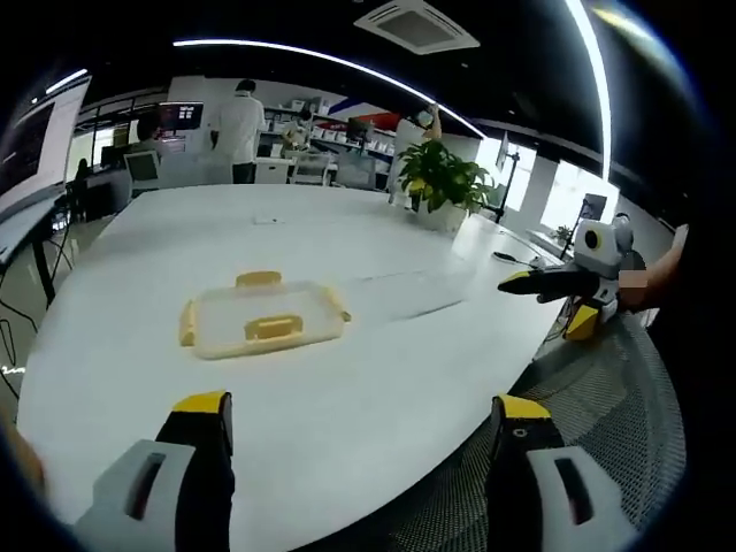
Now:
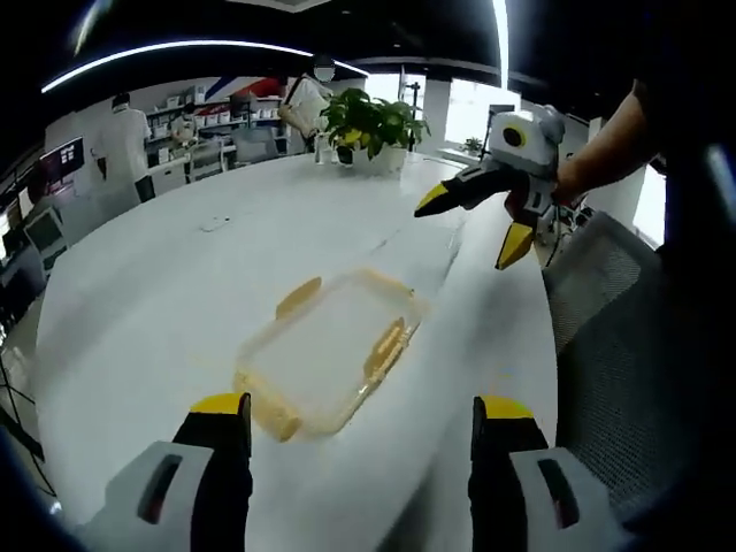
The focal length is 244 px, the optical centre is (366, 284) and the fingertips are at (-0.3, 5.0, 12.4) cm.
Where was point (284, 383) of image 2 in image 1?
[207, 321]
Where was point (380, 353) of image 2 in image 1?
[261, 326]
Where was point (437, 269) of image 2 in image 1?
[395, 314]
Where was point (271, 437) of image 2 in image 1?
[176, 340]
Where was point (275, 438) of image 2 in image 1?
[179, 341]
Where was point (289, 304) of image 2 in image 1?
[247, 280]
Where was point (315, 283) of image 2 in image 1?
[273, 275]
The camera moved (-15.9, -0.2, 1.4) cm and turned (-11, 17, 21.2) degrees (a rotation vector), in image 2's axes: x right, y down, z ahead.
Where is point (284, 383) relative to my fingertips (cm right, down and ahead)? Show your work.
Same point in image 1: (207, 321)
Lens distortion: too large to triangulate
Depth ≈ 17.8 cm
Right of the camera ≈ -6.6 cm
Down from the camera ≈ 8.0 cm
Offset = (right, down, depth) − fingertips = (-6.6, 8.0, 17.8) − (-0.3, 5.0, 12.4) = (-6.3, 3.0, 5.4) cm
Between the fingers? no
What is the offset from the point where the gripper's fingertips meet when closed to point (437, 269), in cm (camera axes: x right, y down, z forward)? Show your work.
Same point in image 1: (395, 314)
Lens distortion: small
With the camera's turn undone = (395, 314) rotated by (11, -17, -21.2) degrees = (324, 269)
Shift in x = 324 − 437 = -113 px
Pixels from centre = 324 − 366 = -42 px
Depth = (focal length × move right − pixels from centre × move ahead) / shift = (244 × (-15.9) − (-42) × 1.4) / (-113) = (-3879.6 − (-58.8)) / (-113) = -3820.8 / (-113) = 33.8 cm
Right of the camera ≈ 10.2 cm
Down from the camera ≈ -2.1 cm
Offset = (right, down, depth) − fingertips = (10.2, -2.1, 33.8) − (-0.3, 5.0, 12.4) = (10.5, -7.1, 21.4) cm
Between the fingers? no
